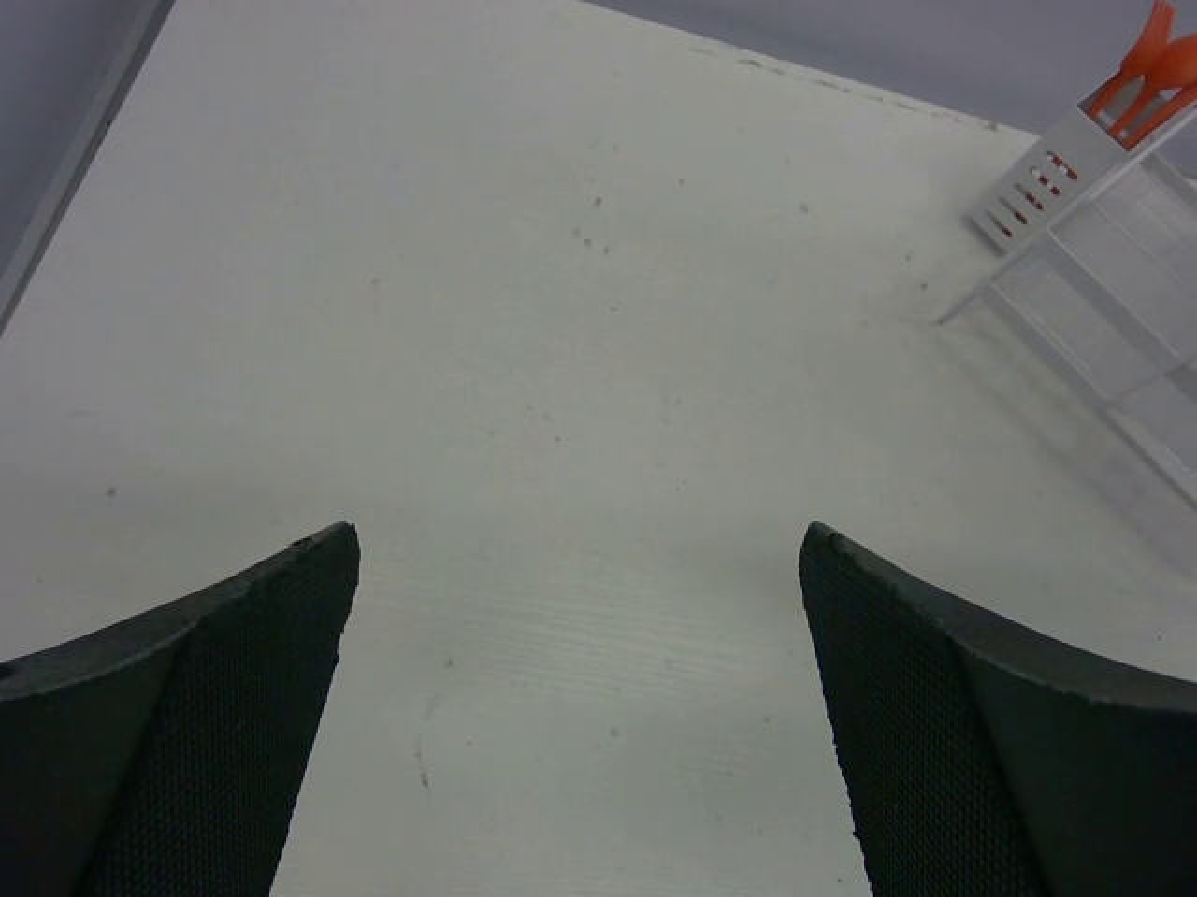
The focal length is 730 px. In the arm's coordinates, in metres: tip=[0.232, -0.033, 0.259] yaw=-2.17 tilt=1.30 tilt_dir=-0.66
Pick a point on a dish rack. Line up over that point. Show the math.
Dish rack: pixel (1128, 313)
Going straight down, the gripper lands at: (482, 711)
Error right in the picture ≈ 0.358 m
Error up in the picture ≈ 0.221 m
Picture right, in the arm's axes = (cos(yaw), sin(yaw)) = (cos(-2.17), sin(-2.17)) = (-0.564, -0.826)
Picture up, in the arm's axes = (-sin(yaw), cos(yaw)) = (0.826, -0.564)
Move = error right × picture right + error up × picture up = 0.358 × (-0.564, -0.826) + 0.221 × (0.826, -0.564) = (-0.019, -0.420) m
Target = tip + move = (0.232, -0.033) + (-0.019, -0.420) = (0.213, -0.453) m
Length of the move = √((-0.019)² + (-0.420)²) = 0.420 m
Lined up before moving (within 0.02 m)? 0.420 ≥ 0.02, so no
